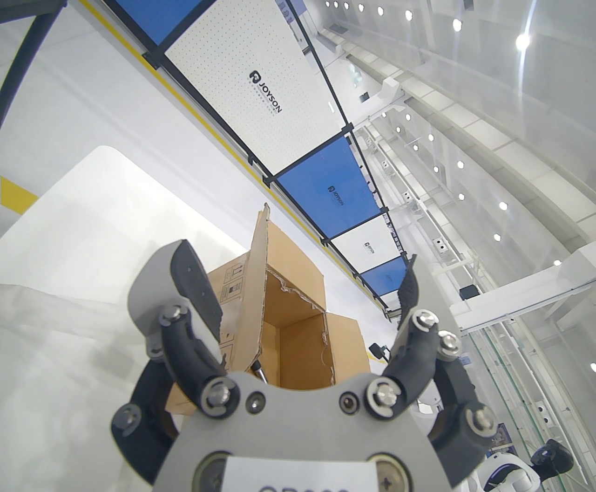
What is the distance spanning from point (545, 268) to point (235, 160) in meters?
6.801

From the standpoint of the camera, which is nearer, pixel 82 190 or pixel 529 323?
pixel 82 190

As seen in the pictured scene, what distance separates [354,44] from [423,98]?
2.912m

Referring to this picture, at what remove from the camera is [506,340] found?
5.560 m

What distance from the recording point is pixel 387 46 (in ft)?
20.767

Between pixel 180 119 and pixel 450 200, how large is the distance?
747.3cm

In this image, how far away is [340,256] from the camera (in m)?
3.950

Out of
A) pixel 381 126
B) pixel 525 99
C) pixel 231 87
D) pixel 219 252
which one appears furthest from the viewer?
pixel 381 126

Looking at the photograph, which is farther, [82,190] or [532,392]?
[532,392]

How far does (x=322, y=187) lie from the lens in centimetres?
285.0

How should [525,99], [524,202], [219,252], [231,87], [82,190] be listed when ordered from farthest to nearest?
[524,202], [525,99], [231,87], [219,252], [82,190]

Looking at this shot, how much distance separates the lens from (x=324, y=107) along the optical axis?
2.180 meters

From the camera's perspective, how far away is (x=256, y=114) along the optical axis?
2.163m

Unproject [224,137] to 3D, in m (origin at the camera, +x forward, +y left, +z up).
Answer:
(2.270, 0.808, 1.135)

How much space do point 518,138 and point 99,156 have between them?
22.463 ft

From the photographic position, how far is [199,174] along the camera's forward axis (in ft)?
5.467

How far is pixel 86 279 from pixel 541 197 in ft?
21.568

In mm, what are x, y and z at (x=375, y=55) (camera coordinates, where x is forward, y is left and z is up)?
(6623, -2277, 5967)

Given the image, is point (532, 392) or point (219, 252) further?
point (532, 392)

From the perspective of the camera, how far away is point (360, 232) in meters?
3.530

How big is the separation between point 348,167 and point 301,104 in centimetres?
89.0

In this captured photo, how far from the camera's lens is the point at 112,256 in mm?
356

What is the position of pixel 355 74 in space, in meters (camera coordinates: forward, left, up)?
(6.290, -1.550, 5.026)
